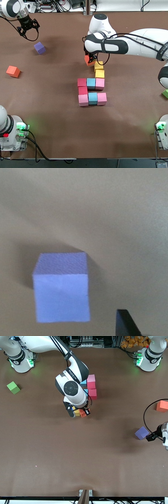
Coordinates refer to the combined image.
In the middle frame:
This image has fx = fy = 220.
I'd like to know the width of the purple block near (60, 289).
59 millimetres

